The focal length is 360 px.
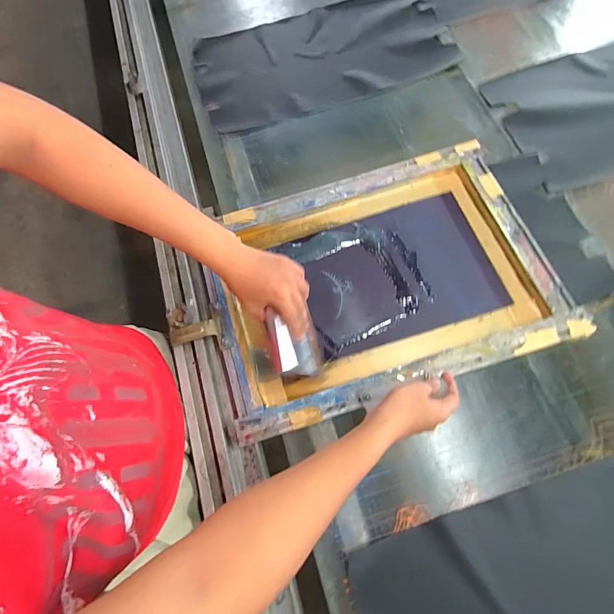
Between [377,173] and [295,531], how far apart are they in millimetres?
588

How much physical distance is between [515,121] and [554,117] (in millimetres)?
80

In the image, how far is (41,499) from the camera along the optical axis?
0.239 m

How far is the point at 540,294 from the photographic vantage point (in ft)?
1.865

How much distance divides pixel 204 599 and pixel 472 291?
544 millimetres

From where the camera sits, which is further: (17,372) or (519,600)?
(519,600)

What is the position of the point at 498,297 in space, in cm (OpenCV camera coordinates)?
(31.7, -1.5, 59.2)

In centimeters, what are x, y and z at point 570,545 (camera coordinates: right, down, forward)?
(36.4, 32.9, 49.4)

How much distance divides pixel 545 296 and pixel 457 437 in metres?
0.263

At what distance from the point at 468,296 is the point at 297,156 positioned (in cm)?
42.2

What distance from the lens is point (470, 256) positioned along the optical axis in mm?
623

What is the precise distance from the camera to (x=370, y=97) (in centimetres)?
75.5

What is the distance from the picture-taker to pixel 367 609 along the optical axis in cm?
45.6

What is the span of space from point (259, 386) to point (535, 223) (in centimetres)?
58.5

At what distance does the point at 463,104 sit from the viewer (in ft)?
2.426

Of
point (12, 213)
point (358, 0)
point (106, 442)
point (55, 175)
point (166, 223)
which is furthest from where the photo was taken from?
point (12, 213)

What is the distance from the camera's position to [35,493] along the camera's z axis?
0.233m

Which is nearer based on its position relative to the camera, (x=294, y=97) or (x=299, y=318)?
(x=299, y=318)

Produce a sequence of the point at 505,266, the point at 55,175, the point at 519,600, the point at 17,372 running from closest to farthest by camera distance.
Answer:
the point at 17,372, the point at 55,175, the point at 519,600, the point at 505,266

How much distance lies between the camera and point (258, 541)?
27.4cm

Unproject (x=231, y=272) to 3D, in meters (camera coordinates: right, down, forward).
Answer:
(-0.094, -0.043, 0.447)

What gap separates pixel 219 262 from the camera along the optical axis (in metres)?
0.440
